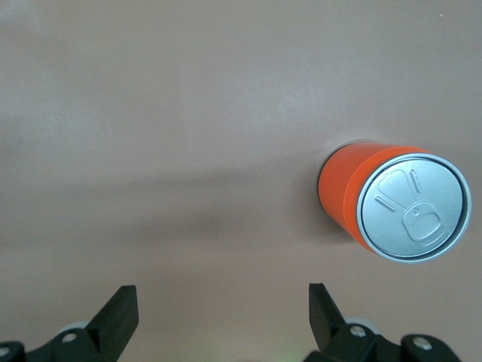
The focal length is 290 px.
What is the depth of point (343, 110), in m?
0.59
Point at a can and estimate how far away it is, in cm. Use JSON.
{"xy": [401, 199], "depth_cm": 42.1}
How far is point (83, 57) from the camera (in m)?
0.58
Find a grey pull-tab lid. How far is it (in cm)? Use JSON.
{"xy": [414, 207], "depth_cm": 42.2}
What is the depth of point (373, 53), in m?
0.57
